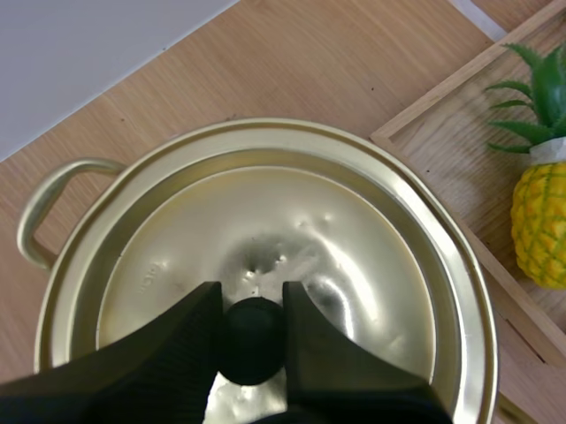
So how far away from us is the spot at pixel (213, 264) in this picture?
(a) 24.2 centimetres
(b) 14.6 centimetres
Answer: b
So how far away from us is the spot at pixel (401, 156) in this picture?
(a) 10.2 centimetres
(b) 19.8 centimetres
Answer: b
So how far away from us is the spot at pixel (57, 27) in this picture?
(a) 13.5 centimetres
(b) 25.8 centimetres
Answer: b
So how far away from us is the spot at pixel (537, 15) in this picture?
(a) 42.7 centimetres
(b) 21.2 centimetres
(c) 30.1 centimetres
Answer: b
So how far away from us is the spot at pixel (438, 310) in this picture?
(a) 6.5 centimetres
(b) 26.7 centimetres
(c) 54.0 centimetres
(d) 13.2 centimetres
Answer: d
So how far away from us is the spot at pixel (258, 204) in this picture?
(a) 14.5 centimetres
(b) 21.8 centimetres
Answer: a
